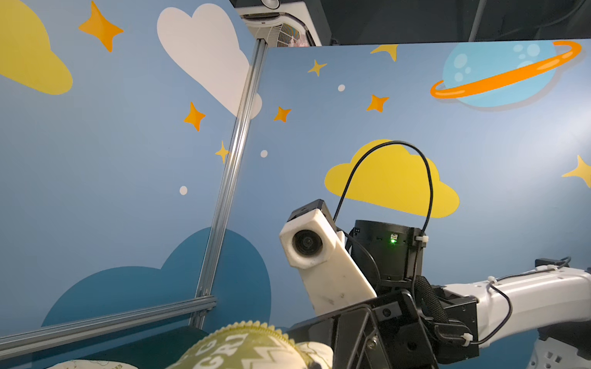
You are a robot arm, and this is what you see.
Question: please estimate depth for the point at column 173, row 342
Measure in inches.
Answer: 26.4

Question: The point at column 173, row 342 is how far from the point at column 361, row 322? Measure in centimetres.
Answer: 71.6

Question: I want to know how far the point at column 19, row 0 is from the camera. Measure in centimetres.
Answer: 43.9

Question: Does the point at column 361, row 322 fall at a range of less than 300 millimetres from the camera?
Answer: Yes.

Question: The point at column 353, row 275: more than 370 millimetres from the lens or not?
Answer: No.

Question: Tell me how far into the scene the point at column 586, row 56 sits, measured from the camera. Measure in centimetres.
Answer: 61.8

